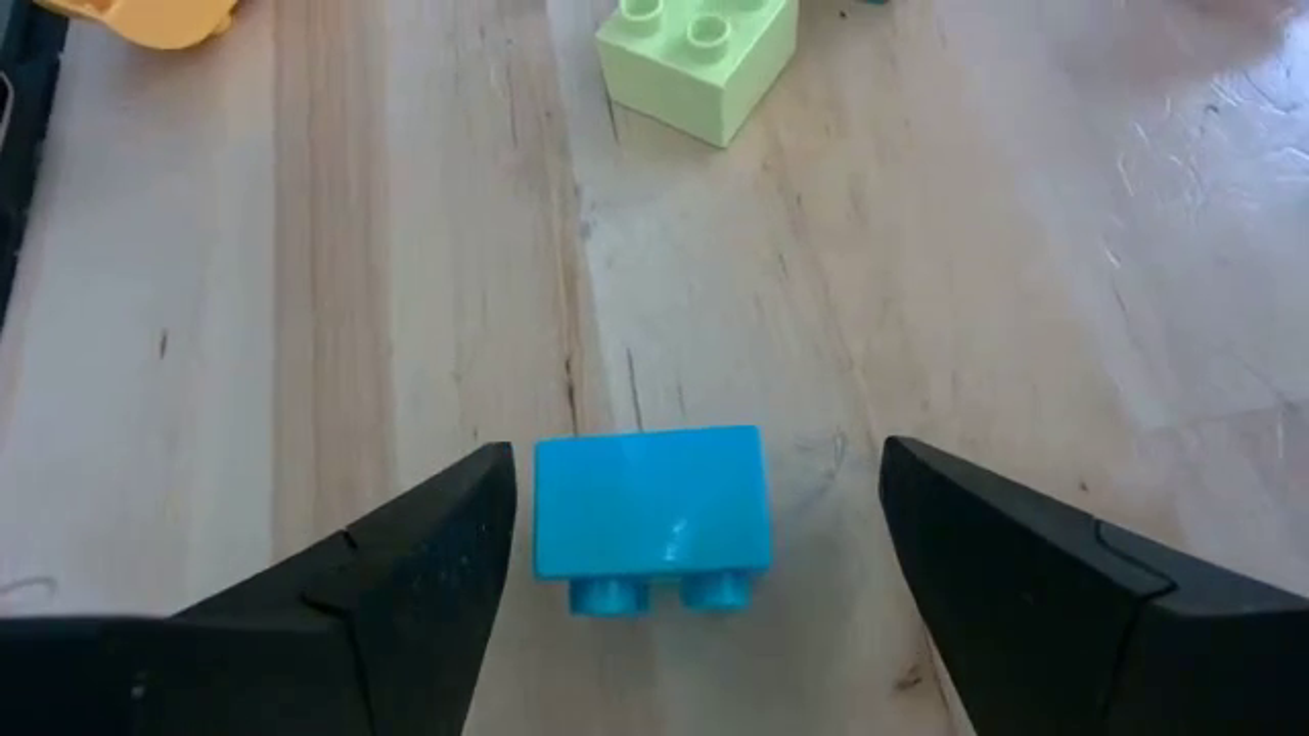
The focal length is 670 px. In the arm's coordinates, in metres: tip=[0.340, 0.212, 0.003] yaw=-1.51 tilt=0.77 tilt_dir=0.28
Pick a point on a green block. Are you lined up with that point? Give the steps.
Green block: pixel (696, 52)
Going straight down, the gripper lands at: (715, 480)
Error right in the image ≈ 0.000 m
Error up in the image ≈ 0.083 m
Image right, in the arm's axes = (cos(yaw), sin(yaw)) = (cos(-1.51), sin(-1.51)) = (0.061, -0.998)
Image up, in the arm's axes = (-sin(yaw), cos(yaw)) = (0.998, 0.061)
Move = error right * image right + error up * image up = 0.000 * (0.061, -0.998) + 0.083 * (0.998, 0.061) = (0.083, 0.005) m
Goal = tip + move = (0.340, 0.212) + (0.083, 0.005) = (0.423, 0.217) m
Distance to move = sqrt(0.083^2 + 0.005^2) = 0.083 m
Lined up (within 0.02 m)? 0.083 >= 0.02, so no
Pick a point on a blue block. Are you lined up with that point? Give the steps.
Blue block: pixel (651, 518)
Going straight down, the gripper lands at: (715, 480)
Error right in the image ≈ -0.007 m
Error up in the image ≈ -0.009 m
Image right, in the arm's axes = (cos(yaw), sin(yaw)) = (cos(-1.51), sin(-1.51)) = (0.061, -0.998)
Image up, in the arm's axes = (-sin(yaw), cos(yaw)) = (0.998, 0.061)
Move = error right * image right + error up * image up = -0.007 * (0.061, -0.998) + (-0.009) * (0.998, 0.061) = (-0.009, 0.006) m
Goal = tip + move = (0.340, 0.212) + (-0.009, 0.006) = (0.331, 0.218) m
Distance to move = sqrt((-0.009)^2 + 0.006^2) = 0.011 m
Lined up (within 0.02 m)? 0.011 < 0.02, so yes
